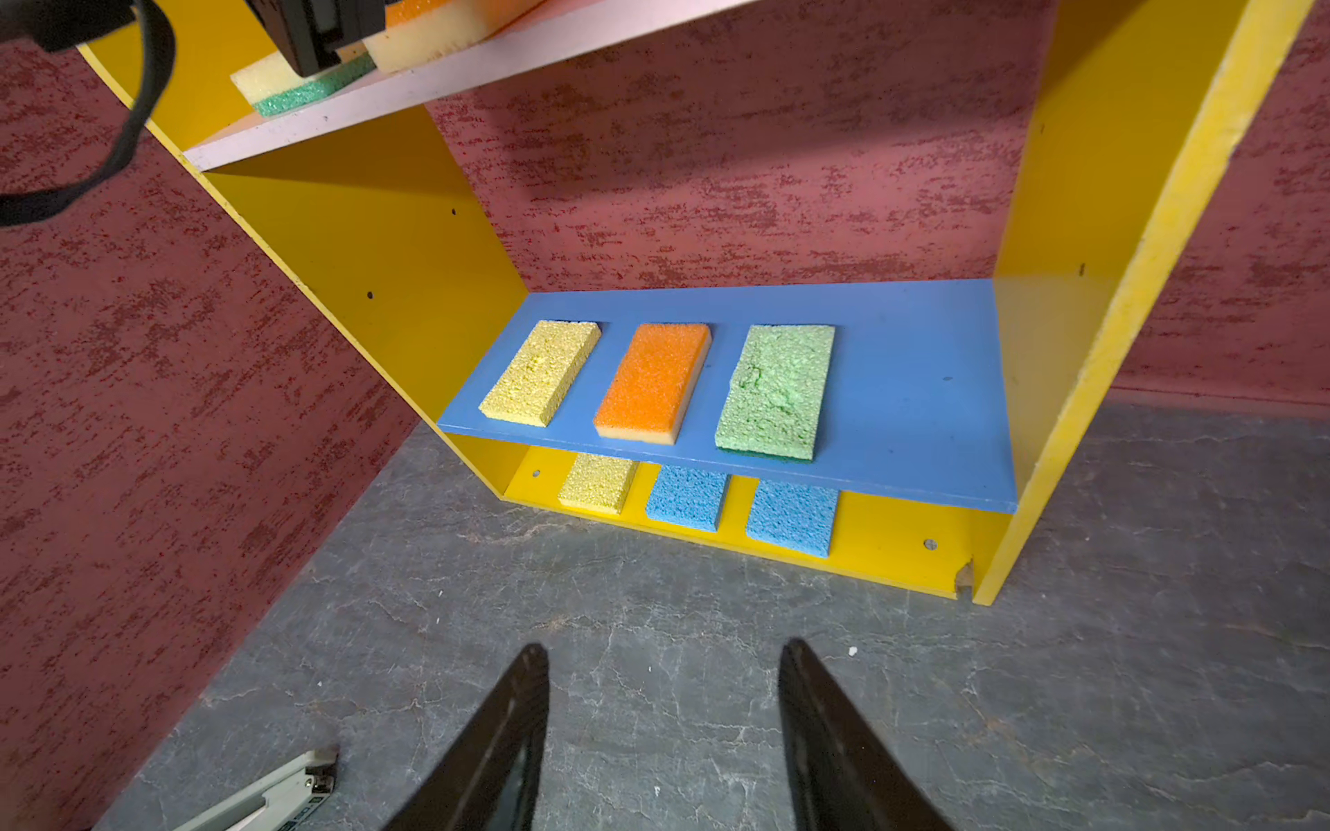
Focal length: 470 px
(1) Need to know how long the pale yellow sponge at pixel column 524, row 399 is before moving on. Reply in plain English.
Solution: 122 millimetres or so.
